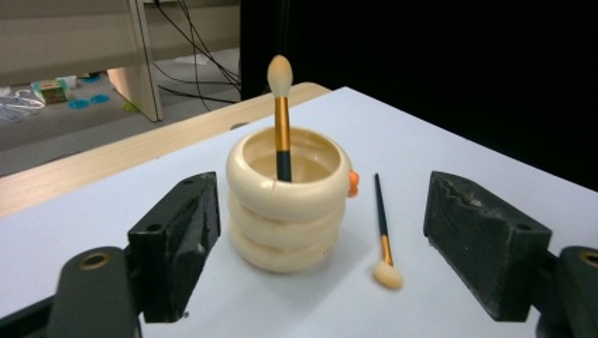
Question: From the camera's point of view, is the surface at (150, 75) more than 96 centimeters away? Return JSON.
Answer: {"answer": true}

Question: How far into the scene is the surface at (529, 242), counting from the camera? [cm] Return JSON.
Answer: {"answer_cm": 6.5}

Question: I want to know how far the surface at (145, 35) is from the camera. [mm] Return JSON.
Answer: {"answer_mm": 1439}

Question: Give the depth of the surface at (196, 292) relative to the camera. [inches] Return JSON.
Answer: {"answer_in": 9.8}

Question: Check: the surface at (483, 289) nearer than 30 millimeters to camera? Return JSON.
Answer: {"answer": false}

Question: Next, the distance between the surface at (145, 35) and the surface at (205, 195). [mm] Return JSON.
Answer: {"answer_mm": 1649}

